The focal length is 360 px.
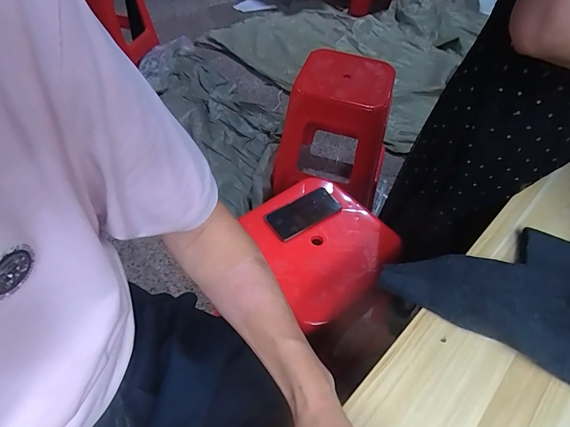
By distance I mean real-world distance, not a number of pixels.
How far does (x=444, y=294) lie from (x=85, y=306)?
0.37 meters

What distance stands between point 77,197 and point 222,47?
6.721ft

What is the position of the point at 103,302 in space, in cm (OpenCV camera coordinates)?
(-15.0, 7.4, 30.6)

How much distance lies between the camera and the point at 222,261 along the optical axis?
37.1 cm

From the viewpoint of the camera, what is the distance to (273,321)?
346 millimetres

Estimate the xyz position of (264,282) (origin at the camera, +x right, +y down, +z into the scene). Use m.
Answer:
(-0.020, 0.071, 0.367)

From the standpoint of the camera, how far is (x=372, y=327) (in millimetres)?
1168

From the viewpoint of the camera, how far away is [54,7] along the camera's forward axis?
0.667ft

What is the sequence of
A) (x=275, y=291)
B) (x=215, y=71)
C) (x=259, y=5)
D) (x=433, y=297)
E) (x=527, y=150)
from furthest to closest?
(x=259, y=5) > (x=215, y=71) > (x=527, y=150) > (x=433, y=297) > (x=275, y=291)

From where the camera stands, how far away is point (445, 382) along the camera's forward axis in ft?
1.24

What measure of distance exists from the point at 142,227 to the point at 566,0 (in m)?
0.42

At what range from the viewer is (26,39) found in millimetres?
196

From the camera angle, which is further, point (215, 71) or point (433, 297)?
point (215, 71)

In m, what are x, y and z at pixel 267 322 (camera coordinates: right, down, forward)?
(-0.016, 0.104, 0.343)

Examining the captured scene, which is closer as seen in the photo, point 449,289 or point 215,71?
point 449,289

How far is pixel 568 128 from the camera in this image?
1.486 feet

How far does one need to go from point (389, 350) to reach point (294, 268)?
341 millimetres

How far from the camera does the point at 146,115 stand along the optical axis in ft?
0.93

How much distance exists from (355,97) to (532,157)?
64.0cm

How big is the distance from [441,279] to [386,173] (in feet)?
4.02

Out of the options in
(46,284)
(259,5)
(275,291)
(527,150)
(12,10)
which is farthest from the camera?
(259,5)

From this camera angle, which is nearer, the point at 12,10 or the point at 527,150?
the point at 12,10

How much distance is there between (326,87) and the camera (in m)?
1.07
